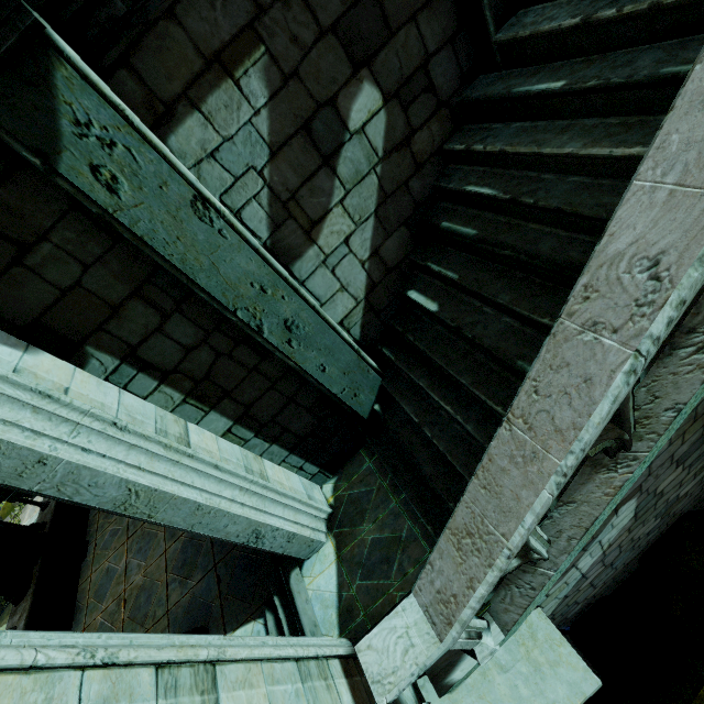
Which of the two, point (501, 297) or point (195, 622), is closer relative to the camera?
point (501, 297)

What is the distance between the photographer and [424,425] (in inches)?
147

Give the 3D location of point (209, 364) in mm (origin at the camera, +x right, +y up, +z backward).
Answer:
(-1437, -128, -3551)

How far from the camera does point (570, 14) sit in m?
2.50

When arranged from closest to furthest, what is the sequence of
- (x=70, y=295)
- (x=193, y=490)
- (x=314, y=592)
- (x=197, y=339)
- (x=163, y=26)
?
1. (x=163, y=26)
2. (x=70, y=295)
3. (x=193, y=490)
4. (x=197, y=339)
5. (x=314, y=592)

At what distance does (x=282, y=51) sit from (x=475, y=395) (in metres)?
3.21

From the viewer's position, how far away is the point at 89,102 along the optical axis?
2125mm

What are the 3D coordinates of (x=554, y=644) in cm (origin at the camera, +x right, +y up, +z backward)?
(213, -307, -370)

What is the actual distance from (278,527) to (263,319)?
225cm

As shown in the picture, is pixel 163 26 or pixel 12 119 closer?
pixel 12 119

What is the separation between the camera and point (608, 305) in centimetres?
145

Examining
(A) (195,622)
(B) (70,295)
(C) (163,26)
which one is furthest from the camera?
(A) (195,622)

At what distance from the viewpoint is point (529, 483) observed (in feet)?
5.65

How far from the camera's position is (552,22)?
2578 millimetres

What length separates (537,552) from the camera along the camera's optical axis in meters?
2.48

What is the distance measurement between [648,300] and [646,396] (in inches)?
48.8

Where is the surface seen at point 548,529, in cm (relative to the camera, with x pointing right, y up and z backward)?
(152, -138, -272)

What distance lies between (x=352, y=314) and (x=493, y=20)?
9.24 feet

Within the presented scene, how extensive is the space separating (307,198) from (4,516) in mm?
45121

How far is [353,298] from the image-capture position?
3932 mm

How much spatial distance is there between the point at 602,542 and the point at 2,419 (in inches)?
220

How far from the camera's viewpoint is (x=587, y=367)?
1.51 m
